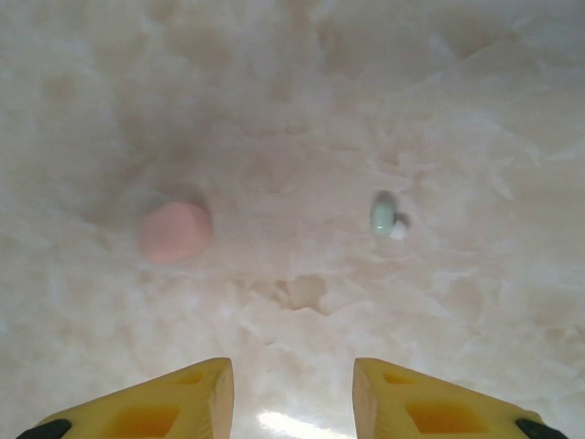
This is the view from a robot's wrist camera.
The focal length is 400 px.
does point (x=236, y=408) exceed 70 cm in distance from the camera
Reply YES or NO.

NO

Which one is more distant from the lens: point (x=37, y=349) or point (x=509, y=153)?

Point (x=37, y=349) is the farther one.

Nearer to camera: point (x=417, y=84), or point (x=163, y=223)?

Point (x=417, y=84) is closer to the camera.

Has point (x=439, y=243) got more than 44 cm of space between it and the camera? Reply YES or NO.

NO

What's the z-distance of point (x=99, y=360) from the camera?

That's 36.5 cm.

